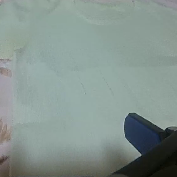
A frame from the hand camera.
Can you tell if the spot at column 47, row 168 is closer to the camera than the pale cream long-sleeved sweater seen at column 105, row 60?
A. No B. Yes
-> B. Yes
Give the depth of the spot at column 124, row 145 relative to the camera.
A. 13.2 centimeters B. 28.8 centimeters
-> B. 28.8 centimeters
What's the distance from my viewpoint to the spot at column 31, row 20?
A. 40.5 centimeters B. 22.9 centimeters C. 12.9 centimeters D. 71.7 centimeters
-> A. 40.5 centimeters
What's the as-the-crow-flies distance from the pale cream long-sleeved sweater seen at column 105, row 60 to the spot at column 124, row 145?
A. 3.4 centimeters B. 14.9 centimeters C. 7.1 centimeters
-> B. 14.9 centimeters
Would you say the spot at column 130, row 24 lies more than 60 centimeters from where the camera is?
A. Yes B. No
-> B. No
